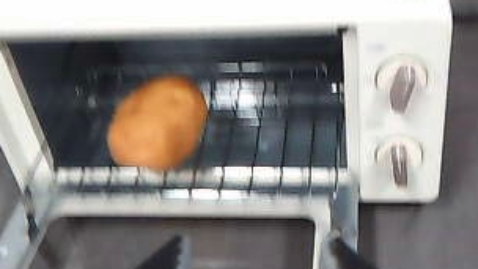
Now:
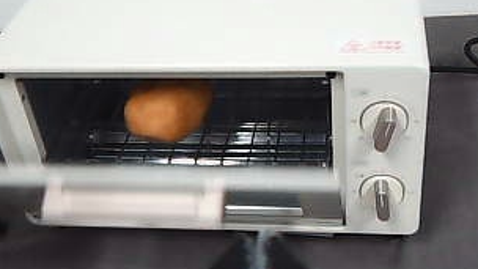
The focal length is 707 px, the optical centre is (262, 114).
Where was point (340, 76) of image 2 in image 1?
[353, 31]
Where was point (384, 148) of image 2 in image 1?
[402, 109]
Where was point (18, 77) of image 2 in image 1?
[1, 41]
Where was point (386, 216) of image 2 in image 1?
[404, 183]
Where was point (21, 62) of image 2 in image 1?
[3, 23]
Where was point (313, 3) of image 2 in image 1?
out of view
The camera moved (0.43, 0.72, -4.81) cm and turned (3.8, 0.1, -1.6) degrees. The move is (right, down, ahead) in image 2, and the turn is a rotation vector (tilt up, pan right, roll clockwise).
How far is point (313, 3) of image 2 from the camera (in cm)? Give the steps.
Match in image 1: out of view, so can't triangulate
Depth by eye: about 61.5 cm
